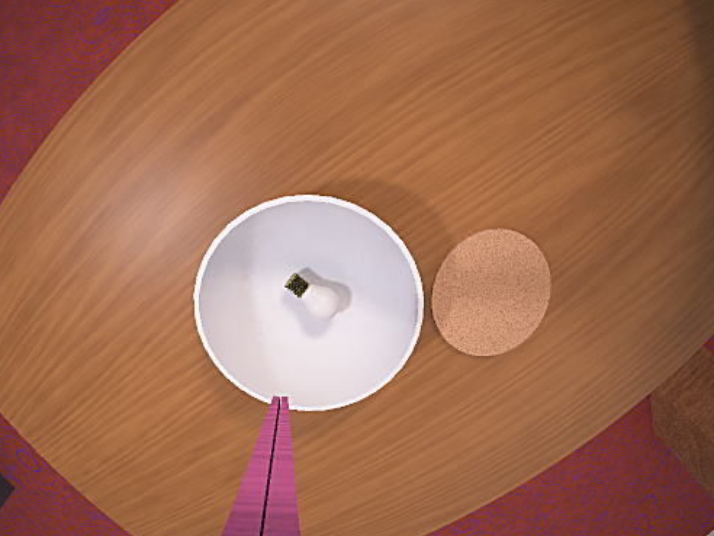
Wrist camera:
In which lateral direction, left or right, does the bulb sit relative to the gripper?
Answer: right
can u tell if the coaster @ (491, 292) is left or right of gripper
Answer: right
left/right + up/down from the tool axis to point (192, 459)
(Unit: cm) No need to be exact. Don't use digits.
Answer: left: ten centimetres, down: sixteen centimetres
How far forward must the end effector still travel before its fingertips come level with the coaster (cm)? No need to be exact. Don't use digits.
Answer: thirteen centimetres
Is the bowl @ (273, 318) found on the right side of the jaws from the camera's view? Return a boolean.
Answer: false
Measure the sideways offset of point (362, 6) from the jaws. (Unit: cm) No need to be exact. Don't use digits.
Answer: right: four centimetres
